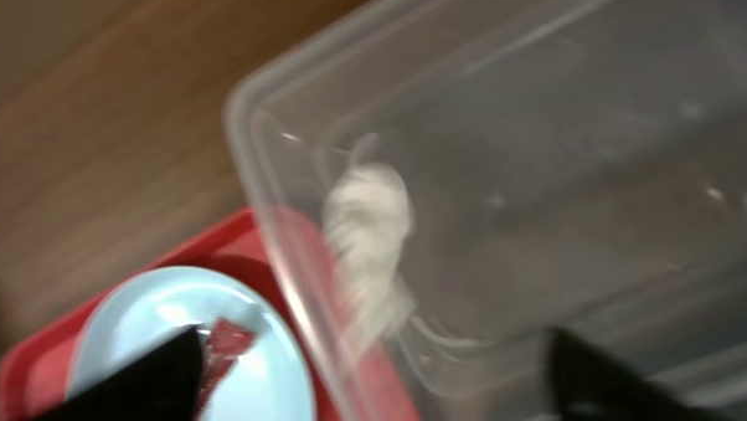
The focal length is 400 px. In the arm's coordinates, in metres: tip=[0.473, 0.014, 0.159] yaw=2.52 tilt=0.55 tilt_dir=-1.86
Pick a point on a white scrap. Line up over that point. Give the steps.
White scrap: at (369, 224)
Where the gripper would land: (427, 273)
Gap right in the picture ≈ -0.037 m
Gap up in the picture ≈ 0.031 m
Picture right, in the arm's axes = (cos(yaw), sin(yaw)) = (cos(2.52), sin(2.52)) = (-0.813, 0.582)
Picture up, in the arm's axes = (-sin(yaw), cos(yaw)) = (-0.582, -0.813)
Move = gap right * picture right + gap up * picture up = -0.037 * (-0.813, 0.582) + 0.031 * (-0.582, -0.813) = (0.012, -0.047) m
Goal = tip + move = (0.473, 0.014) + (0.012, -0.047) = (0.485, -0.033) m
Distance to move = sqrt(0.012^2 + (-0.047)^2) = 0.049 m
Already lined up (within 0.02 m)? 0.049 >= 0.02, so no
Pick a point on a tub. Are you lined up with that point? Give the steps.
Tub: at (541, 160)
Where the gripper would land: (427, 273)
Gap right in the picture ≈ 0.070 m
Gap up in the picture ≈ 0.069 m
Picture right, in the arm's axes = (cos(yaw), sin(yaw)) = (cos(2.52), sin(2.52)) = (-0.813, 0.582)
Picture up, in the arm's axes = (-sin(yaw), cos(yaw)) = (-0.582, -0.813)
Move = gap right * picture right + gap up * picture up = 0.070 * (-0.813, 0.582) + 0.069 * (-0.582, -0.813) = (-0.097, -0.015) m
Goal = tip + move = (0.473, 0.014) + (-0.097, -0.015) = (0.376, -0.001) m
Distance to move = sqrt((-0.097)^2 + (-0.015)^2) = 0.098 m
Lined up (within 0.02 m)? 0.098 >= 0.02, so no
